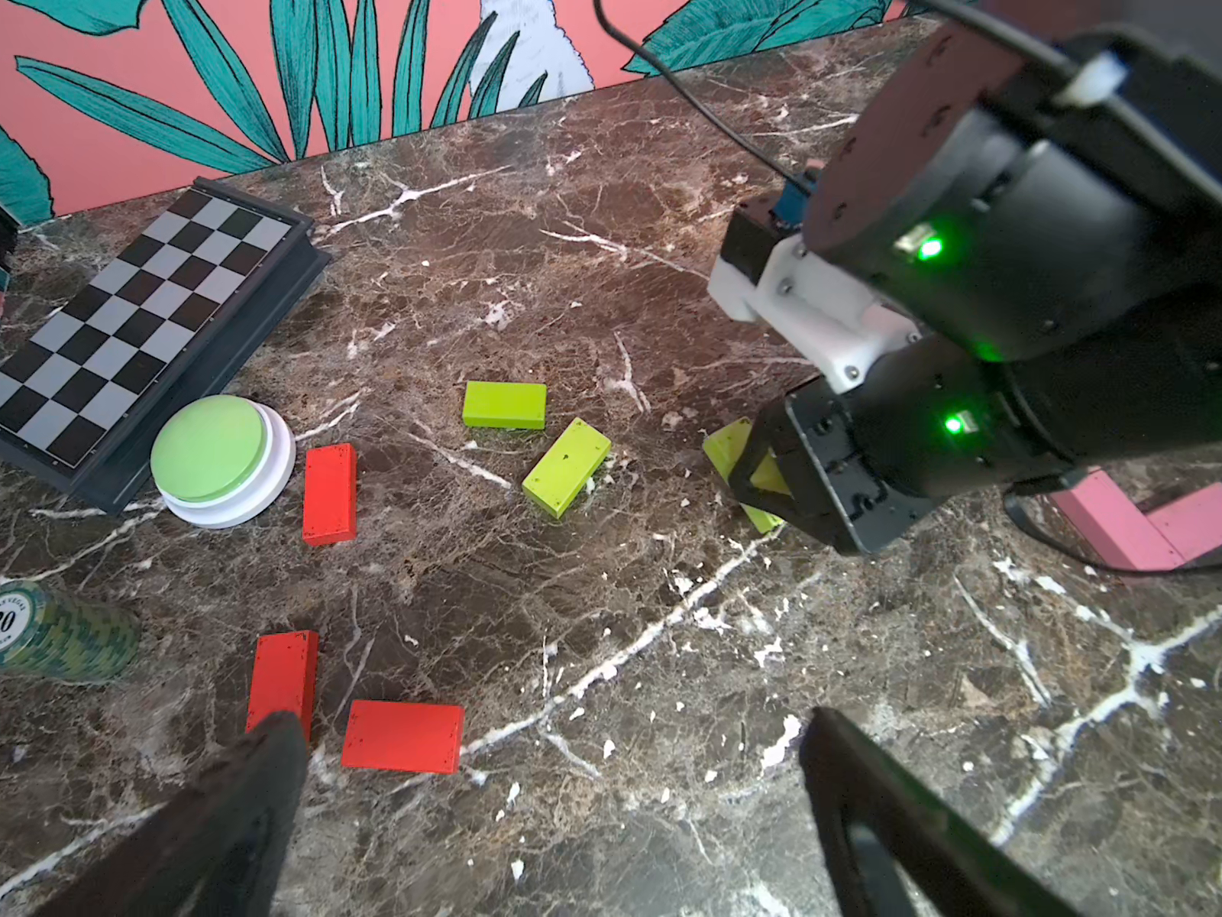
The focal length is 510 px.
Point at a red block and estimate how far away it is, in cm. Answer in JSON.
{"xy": [402, 737], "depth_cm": 27.2}
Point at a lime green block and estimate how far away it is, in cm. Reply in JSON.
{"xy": [570, 463], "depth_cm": 33.8}
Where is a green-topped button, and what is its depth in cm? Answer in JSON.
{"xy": [208, 447], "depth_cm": 33.0}
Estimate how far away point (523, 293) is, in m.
0.424
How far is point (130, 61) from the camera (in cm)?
43.4
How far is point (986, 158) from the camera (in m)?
0.104
